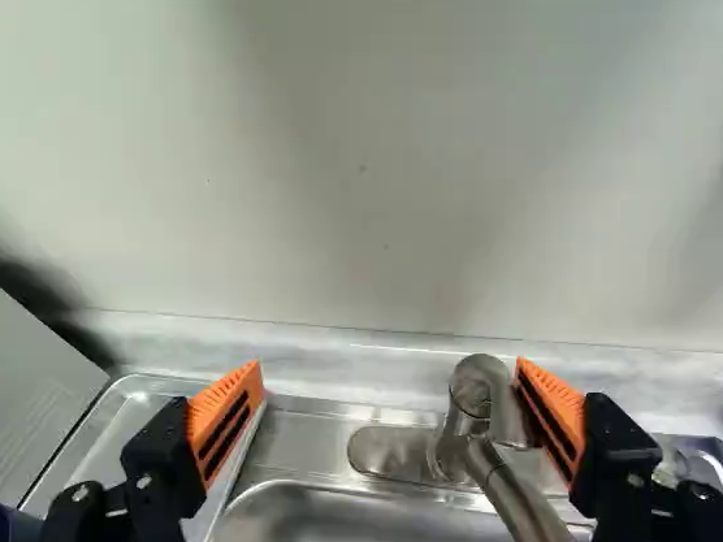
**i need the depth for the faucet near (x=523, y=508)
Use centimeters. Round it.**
16

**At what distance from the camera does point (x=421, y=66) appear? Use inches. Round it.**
8

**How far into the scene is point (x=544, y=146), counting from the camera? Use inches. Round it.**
8

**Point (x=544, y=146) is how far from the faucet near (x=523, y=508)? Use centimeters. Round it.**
23

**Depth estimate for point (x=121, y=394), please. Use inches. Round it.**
18

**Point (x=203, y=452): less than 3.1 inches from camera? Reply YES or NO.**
NO

